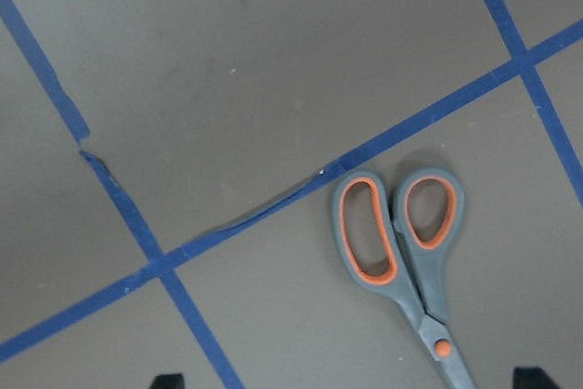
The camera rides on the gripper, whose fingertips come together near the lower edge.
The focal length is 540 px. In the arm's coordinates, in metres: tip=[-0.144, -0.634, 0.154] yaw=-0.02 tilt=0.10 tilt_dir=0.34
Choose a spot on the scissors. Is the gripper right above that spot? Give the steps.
Scissors: pixel (412, 279)
Going straight down, the gripper lands at: (305, 269)
Error right in the picture ≈ 0.062 m
Error up in the picture ≈ -0.008 m
Picture right, in the arm's axes = (cos(yaw), sin(yaw)) = (cos(-0.02), sin(-0.02)) = (1.000, -0.020)
Picture up, in the arm's axes = (-sin(yaw), cos(yaw)) = (0.020, 1.000)
Move = error right * picture right + error up * picture up = 0.062 * (1.000, -0.020) + (-0.008) * (0.020, 1.000) = (0.062, -0.009) m
New position = tip + move = (-0.144, -0.634) + (0.062, -0.009) = (-0.082, -0.643) m
Distance to move = sqrt(0.062^2 + (-0.009)^2) = 0.063 m
Lined up (within 0.02 m)? 0.063 >= 0.02, so no
